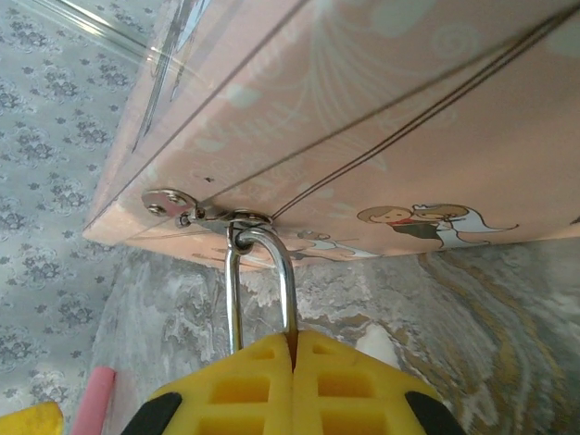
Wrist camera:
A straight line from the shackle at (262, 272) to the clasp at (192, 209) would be 10 cm long.
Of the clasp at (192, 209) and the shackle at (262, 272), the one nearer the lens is the clasp.
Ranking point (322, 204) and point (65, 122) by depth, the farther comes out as point (65, 122).
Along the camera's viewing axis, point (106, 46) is 64 cm out.
